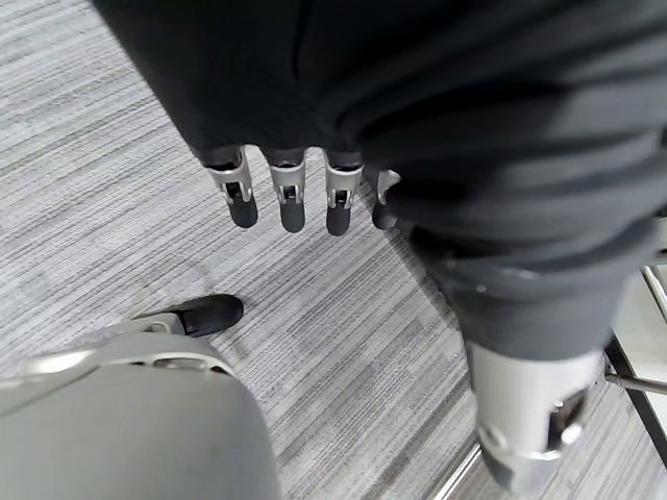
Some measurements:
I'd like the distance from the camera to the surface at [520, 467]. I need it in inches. 2.7 inches
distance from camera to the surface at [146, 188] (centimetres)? 53.7 centimetres
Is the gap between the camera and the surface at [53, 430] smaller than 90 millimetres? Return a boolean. false
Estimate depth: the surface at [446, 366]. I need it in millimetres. 742 millimetres
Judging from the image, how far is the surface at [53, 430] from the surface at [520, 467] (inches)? 5.8 inches
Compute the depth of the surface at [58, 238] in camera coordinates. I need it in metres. 0.488 metres
